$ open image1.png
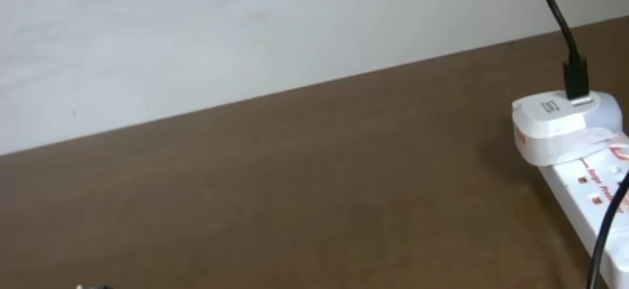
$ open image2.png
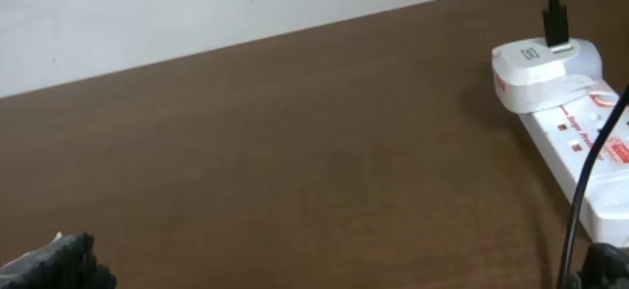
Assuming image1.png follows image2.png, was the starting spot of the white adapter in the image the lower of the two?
no

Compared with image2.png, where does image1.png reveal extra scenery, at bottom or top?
top

